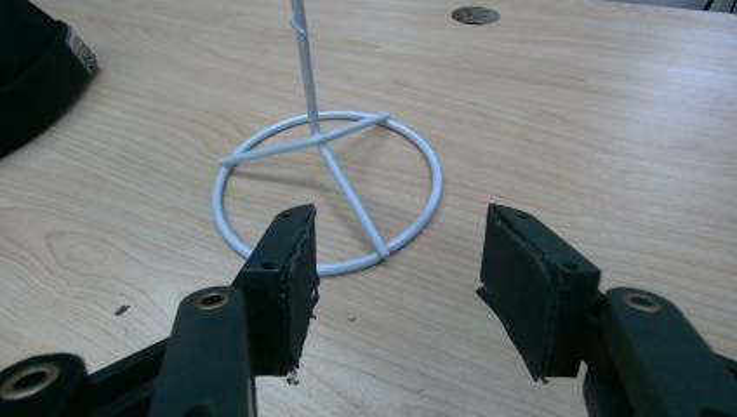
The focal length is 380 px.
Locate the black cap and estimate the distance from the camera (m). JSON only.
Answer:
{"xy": [40, 82], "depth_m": 0.277}

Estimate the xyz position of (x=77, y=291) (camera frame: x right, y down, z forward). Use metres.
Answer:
(-0.144, 0.041, 0.186)

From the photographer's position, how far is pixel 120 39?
0.389 meters

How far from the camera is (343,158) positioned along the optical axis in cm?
24.5

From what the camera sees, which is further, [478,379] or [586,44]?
[586,44]

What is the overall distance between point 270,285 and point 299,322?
0.015 metres

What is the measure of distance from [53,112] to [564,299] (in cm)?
36.5

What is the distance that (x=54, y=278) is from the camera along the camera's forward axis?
19.1cm

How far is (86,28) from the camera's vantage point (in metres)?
0.412

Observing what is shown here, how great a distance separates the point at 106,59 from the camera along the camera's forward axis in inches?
14.15

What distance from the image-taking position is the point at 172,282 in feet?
0.613

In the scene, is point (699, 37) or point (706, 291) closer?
point (706, 291)

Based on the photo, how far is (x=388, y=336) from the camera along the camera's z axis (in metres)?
0.163

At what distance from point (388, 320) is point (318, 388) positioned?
0.132 feet

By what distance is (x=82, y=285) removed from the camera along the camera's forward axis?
0.615 ft

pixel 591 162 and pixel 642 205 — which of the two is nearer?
pixel 642 205

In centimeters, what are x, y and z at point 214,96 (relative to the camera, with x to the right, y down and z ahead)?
(-12.4, -9.0, 30.4)

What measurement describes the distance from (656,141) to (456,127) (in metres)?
0.127
